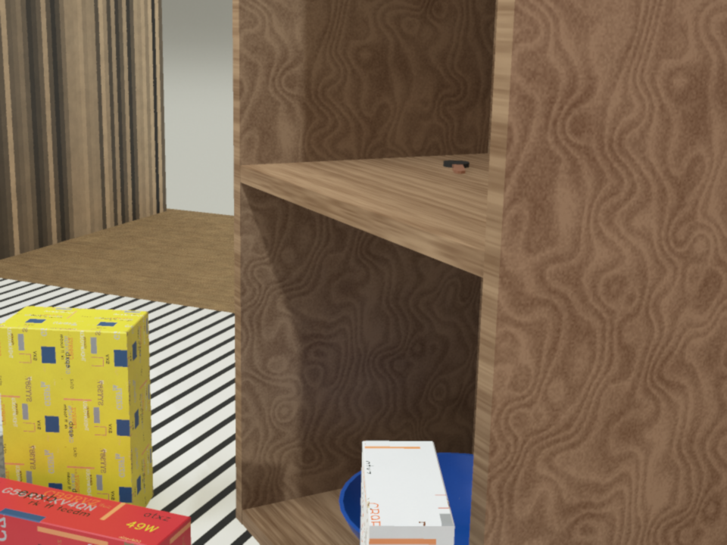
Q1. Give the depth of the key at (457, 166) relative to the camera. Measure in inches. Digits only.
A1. 28.8

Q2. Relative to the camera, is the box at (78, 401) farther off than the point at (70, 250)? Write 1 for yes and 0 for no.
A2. 0

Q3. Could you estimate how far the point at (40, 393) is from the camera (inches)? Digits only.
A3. 30.1

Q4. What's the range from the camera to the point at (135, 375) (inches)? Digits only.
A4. 30.5

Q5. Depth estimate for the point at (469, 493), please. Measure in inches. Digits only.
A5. 31.2

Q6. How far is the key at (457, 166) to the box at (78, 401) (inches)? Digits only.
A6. 13.0

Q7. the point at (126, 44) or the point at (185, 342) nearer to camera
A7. point at (185, 342)

